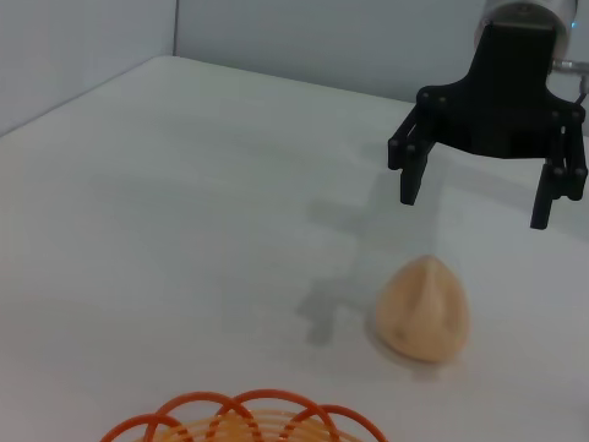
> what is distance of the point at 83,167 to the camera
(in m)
0.624 meters
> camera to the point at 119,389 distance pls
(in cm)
39.2 centimeters
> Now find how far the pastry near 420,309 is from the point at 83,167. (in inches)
12.6 inches
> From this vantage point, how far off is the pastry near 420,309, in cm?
45.5 centimeters
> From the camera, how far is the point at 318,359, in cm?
44.2 centimeters
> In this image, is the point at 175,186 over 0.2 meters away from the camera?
yes
